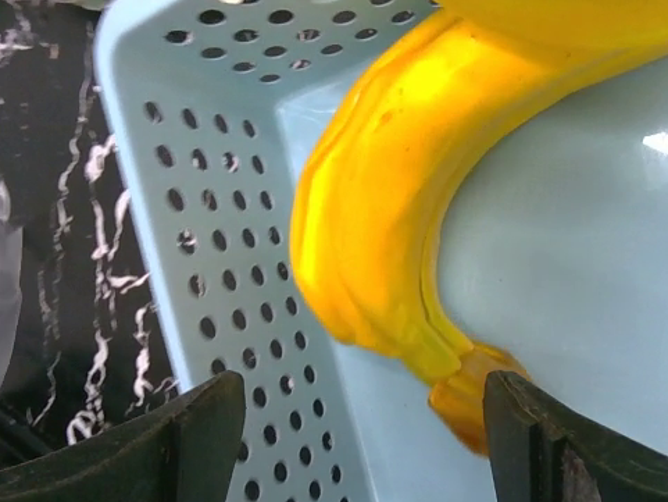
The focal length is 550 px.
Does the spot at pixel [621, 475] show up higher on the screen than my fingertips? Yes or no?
No.
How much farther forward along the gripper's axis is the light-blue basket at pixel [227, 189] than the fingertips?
The light-blue basket at pixel [227, 189]: 3 in.
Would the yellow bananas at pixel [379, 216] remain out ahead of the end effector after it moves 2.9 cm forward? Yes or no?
Yes
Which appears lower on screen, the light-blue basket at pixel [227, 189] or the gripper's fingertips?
In the shot, the gripper's fingertips appear lower than the light-blue basket at pixel [227, 189].
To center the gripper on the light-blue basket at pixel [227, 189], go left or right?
Left.
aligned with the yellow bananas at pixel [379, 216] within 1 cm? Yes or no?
No
